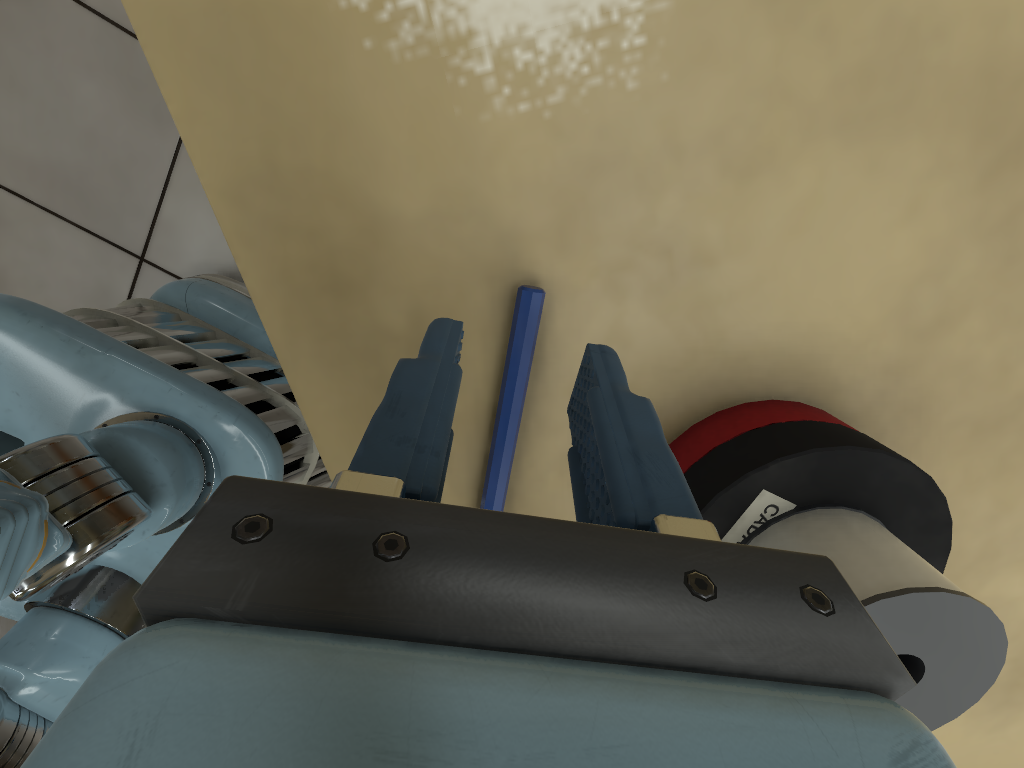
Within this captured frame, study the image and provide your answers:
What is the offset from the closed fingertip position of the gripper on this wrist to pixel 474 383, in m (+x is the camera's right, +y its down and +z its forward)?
(-0.020, 0.005, 0.057)

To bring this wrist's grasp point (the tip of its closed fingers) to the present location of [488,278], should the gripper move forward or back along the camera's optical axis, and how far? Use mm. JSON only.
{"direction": "forward", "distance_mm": 40}

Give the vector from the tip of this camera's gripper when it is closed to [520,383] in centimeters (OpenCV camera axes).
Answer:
(0.2, 0.6, 4.5)

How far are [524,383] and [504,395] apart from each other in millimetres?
11

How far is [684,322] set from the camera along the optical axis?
7.97 inches

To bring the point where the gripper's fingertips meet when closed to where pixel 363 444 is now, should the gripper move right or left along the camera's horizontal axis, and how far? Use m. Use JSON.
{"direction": "left", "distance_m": 0.031}

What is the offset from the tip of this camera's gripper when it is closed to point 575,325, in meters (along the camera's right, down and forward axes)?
(0.027, -0.021, 0.048)

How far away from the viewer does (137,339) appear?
0.72 meters

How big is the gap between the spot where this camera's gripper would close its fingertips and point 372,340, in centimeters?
8.3

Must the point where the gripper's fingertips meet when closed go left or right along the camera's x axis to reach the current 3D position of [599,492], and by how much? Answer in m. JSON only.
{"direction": "right", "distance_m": 0.019}

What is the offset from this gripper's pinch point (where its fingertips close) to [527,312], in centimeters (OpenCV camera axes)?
(0.4, -2.4, 3.4)

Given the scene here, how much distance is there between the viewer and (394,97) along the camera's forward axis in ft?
0.56

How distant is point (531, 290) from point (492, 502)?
0.344 ft

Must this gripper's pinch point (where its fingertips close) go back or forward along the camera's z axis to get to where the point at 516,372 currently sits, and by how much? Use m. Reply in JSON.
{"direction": "forward", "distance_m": 0.043}

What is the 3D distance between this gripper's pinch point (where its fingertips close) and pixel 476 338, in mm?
55

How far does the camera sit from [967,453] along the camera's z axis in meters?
0.23

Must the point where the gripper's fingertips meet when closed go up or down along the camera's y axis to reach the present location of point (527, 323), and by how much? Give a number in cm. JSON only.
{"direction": "up", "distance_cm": 2.0}

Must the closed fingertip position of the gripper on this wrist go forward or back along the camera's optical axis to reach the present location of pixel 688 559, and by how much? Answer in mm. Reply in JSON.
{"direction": "back", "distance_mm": 87}

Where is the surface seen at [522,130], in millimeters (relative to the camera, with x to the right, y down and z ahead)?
(4, -99, 174)
